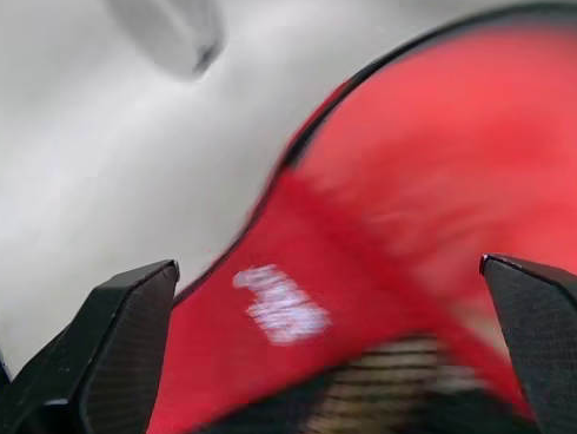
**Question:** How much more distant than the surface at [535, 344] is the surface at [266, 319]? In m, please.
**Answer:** 0.074

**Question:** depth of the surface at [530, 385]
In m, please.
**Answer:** 0.085

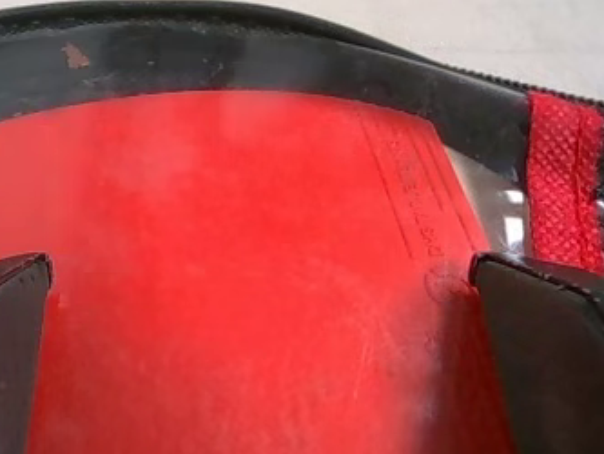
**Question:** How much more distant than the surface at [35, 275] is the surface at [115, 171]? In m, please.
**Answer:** 0.025

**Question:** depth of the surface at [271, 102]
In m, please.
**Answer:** 0.133

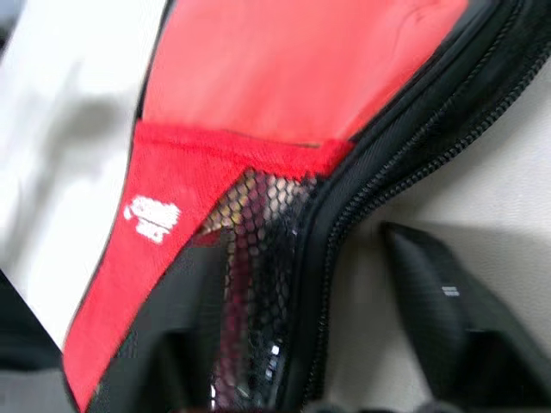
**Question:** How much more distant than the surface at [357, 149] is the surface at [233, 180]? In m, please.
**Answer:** 0.026

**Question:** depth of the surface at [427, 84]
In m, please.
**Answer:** 0.079

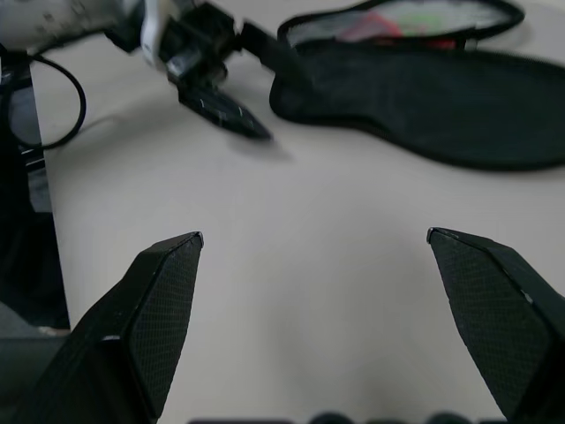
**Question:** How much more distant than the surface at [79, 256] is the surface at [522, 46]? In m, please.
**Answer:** 0.123

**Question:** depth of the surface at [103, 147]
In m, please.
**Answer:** 0.308

